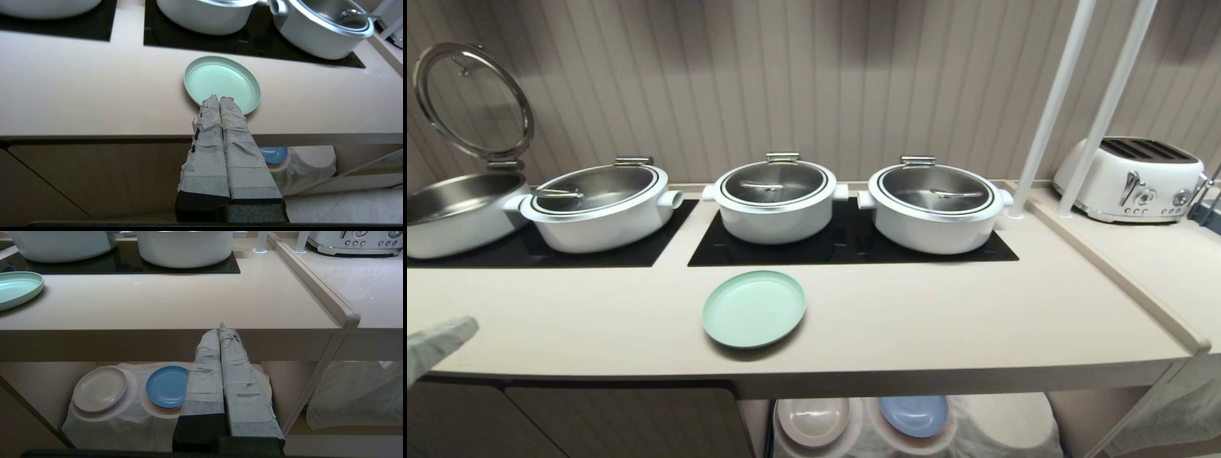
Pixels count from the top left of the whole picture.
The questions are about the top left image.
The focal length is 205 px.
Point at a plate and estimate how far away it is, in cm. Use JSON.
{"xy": [220, 75], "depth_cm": 54.0}
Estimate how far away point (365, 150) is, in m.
0.906
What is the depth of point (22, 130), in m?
0.349
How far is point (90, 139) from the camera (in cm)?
38.6
